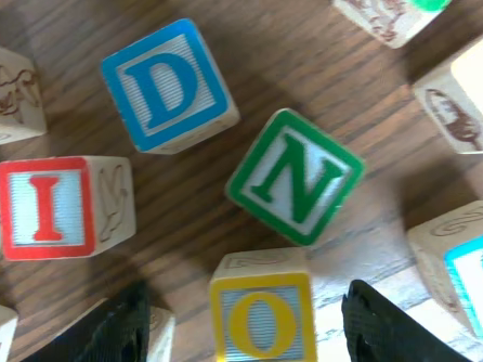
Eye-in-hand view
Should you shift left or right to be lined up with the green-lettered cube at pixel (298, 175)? right
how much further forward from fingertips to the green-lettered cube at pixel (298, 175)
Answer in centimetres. approximately 1.8 cm
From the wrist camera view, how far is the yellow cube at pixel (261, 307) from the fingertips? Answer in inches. approximately 0.3 in
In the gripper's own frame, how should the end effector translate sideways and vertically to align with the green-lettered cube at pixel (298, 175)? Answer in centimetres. 1.6 cm to the right, 2.9 cm up
